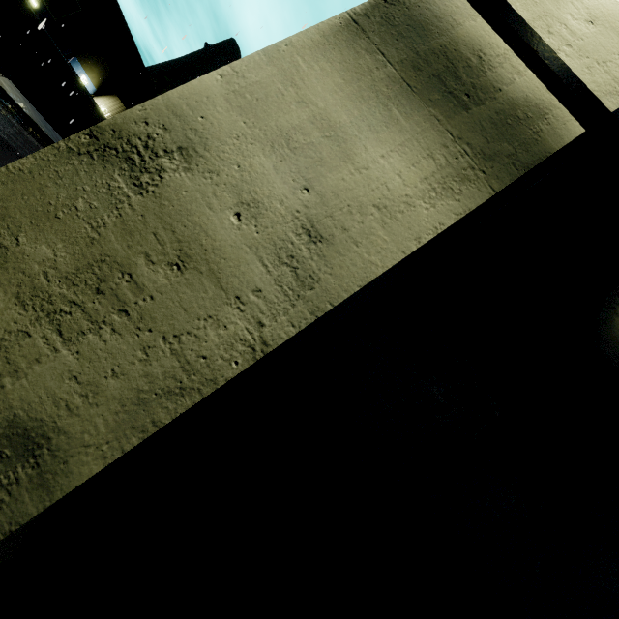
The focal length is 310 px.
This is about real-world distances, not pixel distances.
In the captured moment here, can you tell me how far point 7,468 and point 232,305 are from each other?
67 cm

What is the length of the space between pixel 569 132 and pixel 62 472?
196 cm

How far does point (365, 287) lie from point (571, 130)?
3.43ft

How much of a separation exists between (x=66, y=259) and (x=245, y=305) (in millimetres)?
518

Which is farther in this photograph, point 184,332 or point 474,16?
point 474,16

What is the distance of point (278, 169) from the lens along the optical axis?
1007mm

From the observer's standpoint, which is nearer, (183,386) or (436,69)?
(183,386)

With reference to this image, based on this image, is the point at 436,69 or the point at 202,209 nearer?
the point at 202,209

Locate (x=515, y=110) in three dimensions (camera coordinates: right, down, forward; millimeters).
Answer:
(773, -748, 1164)

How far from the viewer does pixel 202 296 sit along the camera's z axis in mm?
896

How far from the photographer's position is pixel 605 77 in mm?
1251

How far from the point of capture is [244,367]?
866 millimetres

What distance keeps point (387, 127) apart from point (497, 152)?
1.35ft

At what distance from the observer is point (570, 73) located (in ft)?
3.82

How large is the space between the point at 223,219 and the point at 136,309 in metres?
0.36

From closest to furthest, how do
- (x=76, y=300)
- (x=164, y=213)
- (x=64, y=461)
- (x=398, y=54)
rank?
1. (x=64, y=461)
2. (x=76, y=300)
3. (x=164, y=213)
4. (x=398, y=54)

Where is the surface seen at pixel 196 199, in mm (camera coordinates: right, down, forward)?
(-348, -339, 956)

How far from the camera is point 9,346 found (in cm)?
81

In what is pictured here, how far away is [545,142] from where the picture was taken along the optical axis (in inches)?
45.2

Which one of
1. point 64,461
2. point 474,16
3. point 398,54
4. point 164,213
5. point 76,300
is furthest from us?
point 474,16

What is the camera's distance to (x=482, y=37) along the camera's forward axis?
1226 mm

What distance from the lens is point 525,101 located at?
118 centimetres

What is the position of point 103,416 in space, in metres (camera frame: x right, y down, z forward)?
(-0.53, 0.28, 0.80)
